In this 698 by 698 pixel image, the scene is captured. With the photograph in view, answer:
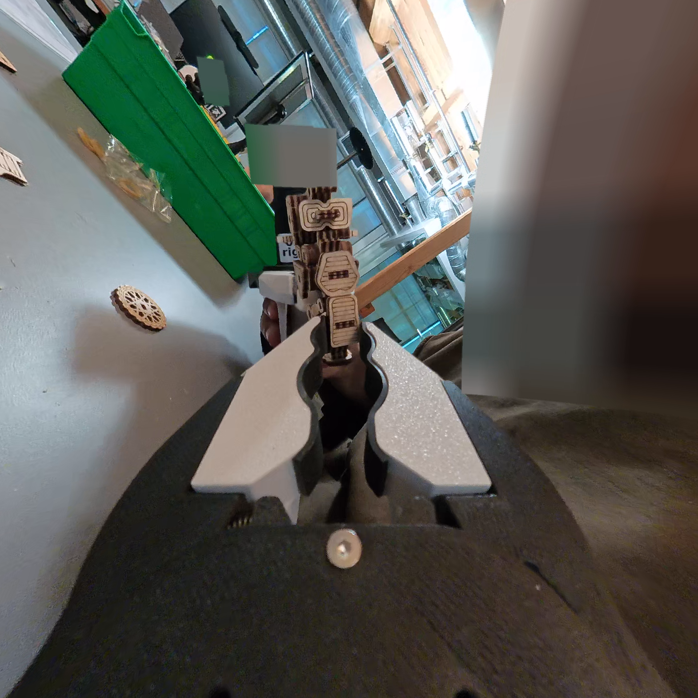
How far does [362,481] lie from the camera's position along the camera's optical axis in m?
0.229

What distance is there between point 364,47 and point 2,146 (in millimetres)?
5197

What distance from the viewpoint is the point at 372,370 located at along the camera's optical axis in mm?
102

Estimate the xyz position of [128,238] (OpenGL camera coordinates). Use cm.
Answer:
(-17.3, 8.6, -22.9)

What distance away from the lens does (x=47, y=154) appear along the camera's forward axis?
0.201 metres

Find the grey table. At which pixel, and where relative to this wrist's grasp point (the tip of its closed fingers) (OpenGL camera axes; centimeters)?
(68, 396), offset (-10.9, -3.3, 3.9)

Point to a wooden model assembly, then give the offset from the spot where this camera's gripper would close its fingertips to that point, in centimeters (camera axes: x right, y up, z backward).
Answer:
[334, 272], offset (-0.6, 1.9, 2.6)

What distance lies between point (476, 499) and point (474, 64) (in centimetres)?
307.3

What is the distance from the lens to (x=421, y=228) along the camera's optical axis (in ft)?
14.380

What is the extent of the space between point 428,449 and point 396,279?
9.674ft

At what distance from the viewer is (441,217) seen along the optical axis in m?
4.005

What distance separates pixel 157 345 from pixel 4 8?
0.411m

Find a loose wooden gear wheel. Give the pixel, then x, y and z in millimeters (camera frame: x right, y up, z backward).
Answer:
(138, 308), at (-131, 25, -182)

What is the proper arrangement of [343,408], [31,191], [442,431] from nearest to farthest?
1. [442,431]
2. [31,191]
3. [343,408]

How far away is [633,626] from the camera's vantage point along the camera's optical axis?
0.126m

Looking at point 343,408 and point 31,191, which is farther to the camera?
point 343,408

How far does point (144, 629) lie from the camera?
41 millimetres

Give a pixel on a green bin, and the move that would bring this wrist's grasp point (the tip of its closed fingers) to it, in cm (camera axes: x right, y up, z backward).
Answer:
(170, 143), offset (-21.1, 22.8, -19.3)

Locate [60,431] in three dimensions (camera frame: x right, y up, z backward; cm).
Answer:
(-10.2, -2.9, -10.4)

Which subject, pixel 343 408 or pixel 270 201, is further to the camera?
pixel 270 201

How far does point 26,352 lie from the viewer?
110 millimetres
